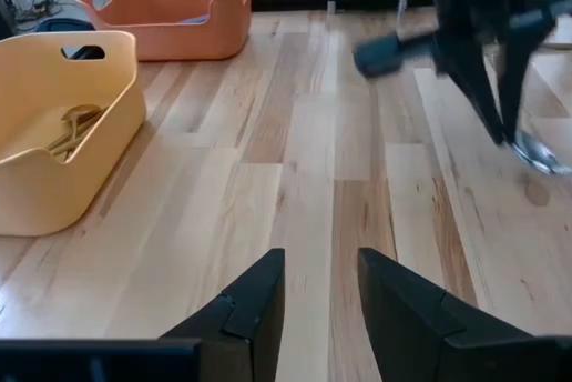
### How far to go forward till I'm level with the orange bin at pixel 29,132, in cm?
27.0 cm.

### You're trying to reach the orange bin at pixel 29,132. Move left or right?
Left.

